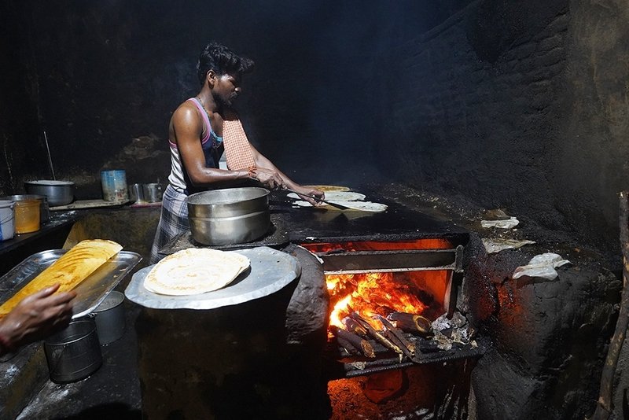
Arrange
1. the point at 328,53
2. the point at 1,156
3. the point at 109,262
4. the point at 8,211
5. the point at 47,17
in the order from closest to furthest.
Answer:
the point at 109,262 → the point at 8,211 → the point at 1,156 → the point at 47,17 → the point at 328,53

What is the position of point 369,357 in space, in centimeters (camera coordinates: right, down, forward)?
(42, 113, 254)

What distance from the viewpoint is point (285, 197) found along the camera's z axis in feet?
14.3

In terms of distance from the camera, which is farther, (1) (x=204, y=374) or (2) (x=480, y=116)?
(2) (x=480, y=116)

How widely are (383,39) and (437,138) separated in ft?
10.2

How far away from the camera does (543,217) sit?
284 centimetres

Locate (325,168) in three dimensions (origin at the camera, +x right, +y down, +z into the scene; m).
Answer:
(0.23, -0.90, 7.19)

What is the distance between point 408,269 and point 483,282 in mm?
546

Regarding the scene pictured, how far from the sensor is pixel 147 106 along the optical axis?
5852 mm

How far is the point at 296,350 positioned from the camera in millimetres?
2035

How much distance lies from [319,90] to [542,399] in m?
6.32

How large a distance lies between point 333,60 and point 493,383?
647cm

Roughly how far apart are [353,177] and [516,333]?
15.5ft

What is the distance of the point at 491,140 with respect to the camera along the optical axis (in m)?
3.40

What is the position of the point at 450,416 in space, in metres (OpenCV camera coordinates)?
(1.14, 1.74, 2.79)

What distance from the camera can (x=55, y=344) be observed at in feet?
9.87

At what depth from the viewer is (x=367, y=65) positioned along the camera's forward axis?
7.08 meters

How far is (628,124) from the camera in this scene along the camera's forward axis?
211cm

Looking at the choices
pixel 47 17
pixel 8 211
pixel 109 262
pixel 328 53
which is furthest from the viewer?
pixel 328 53

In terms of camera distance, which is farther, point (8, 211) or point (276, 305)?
point (8, 211)

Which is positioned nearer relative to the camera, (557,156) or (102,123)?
(557,156)

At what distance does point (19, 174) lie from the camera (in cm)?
460

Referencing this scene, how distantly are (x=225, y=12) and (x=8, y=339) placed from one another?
21.3 feet
